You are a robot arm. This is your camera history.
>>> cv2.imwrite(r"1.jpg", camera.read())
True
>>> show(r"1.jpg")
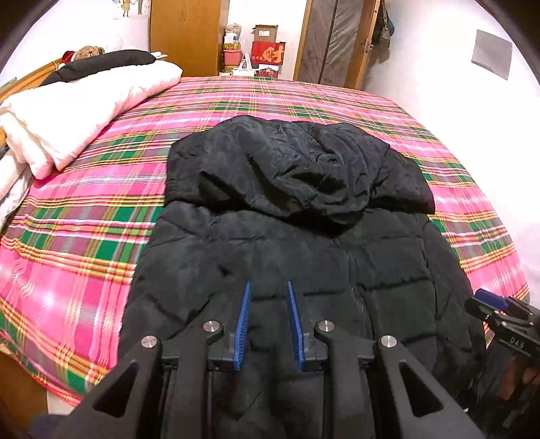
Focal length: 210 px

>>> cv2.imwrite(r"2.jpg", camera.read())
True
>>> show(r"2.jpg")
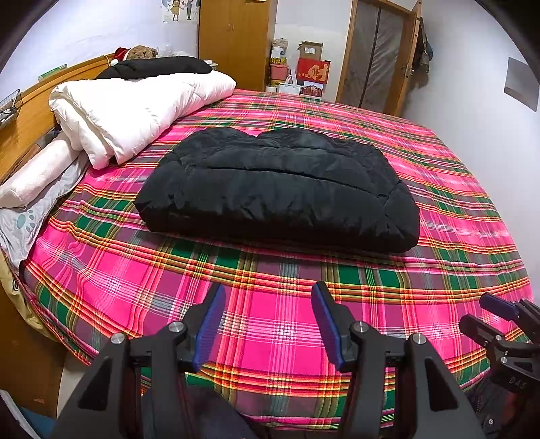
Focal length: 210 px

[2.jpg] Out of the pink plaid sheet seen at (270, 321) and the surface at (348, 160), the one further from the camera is the surface at (348, 160).
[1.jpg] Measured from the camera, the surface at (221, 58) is 164.3 centimeters away.
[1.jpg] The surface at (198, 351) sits 6.2 centimeters from the camera.
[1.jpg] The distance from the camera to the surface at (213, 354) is 6.3 centimeters.
